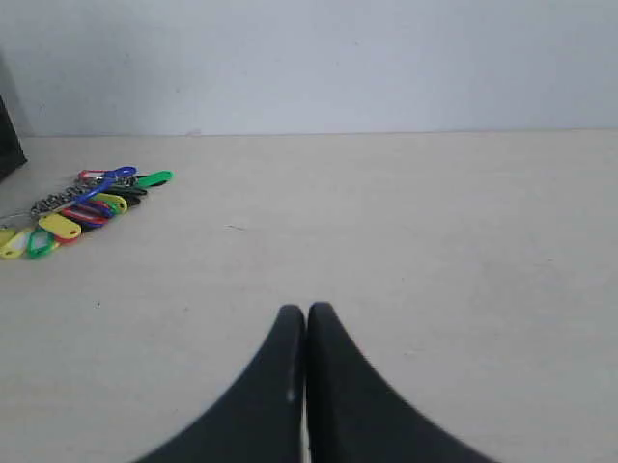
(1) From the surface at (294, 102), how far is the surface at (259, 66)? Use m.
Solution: The distance from the surface at (294, 102) to the surface at (259, 66) is 0.068 m.
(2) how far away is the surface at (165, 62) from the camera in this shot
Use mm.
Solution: The camera sees the surface at (165, 62) at a depth of 642 mm.
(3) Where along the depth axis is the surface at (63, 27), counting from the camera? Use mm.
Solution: From where the picture was taken, the surface at (63, 27) is about 622 mm away.
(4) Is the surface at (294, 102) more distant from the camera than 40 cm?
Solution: yes
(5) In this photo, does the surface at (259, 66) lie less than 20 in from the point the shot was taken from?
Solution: no
